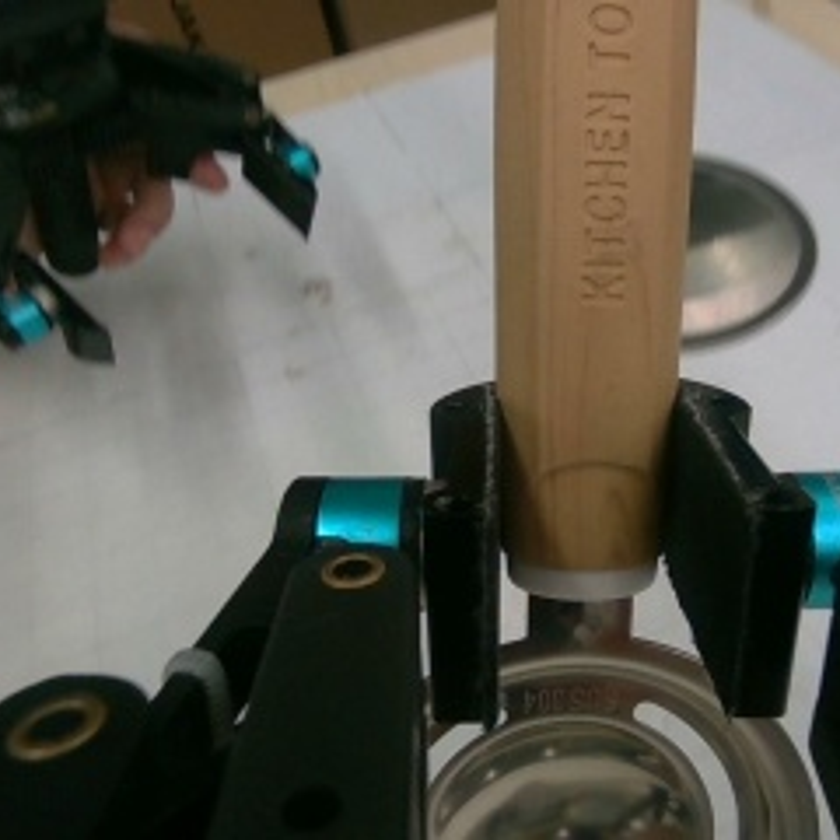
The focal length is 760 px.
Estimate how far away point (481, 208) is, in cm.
40.7
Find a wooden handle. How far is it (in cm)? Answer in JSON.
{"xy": [593, 96], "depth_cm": 8.8}
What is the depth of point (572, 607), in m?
0.099
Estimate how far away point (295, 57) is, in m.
1.805
